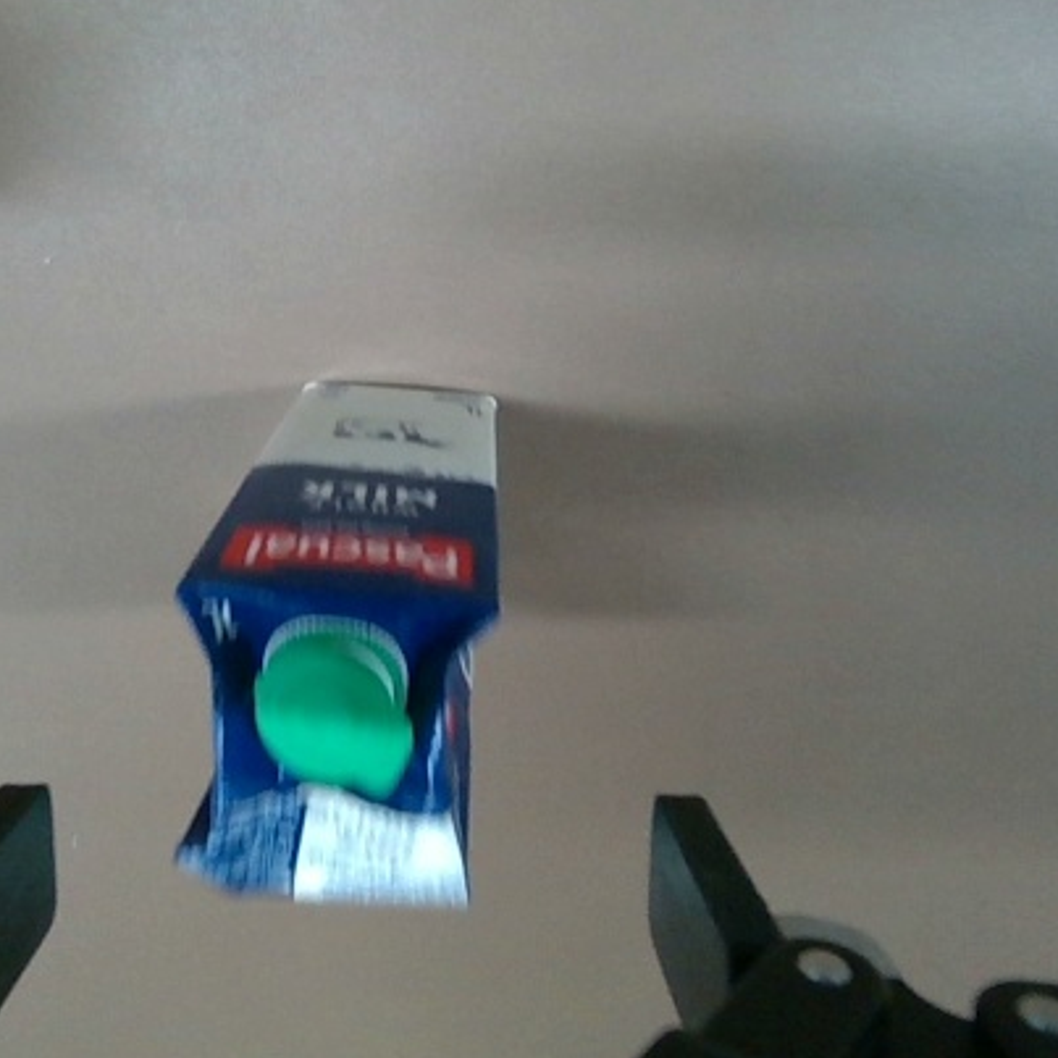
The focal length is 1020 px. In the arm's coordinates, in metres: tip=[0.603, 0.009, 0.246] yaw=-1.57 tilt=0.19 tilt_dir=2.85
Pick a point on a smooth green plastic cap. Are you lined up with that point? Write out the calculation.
Smooth green plastic cap: pixel (339, 699)
Spot straight below the gripper: (379, 708)
Error right in the image ≈ -0.008 m
Error up in the image ≈ 0.001 m
Image right, in the arm's axes = (cos(yaw), sin(yaw)) = (cos(-1.57), sin(-1.57)) = (0.001, -1.000)
Image up, in the arm's axes = (-sin(yaw), cos(yaw)) = (1.000, 0.001)
Move = error right × image right + error up × image up = -0.008 × (0.001, -1.000) + 0.001 × (1.000, 0.001) = (0.001, 0.008) m
Goal = tip + move = (0.603, 0.009) + (0.001, 0.008) = (0.604, 0.017) m
Length of the move = √(0.001² + 0.008²) = 0.008 m
Lined up (within 0.02 m)? 0.008 < 0.02, so yes
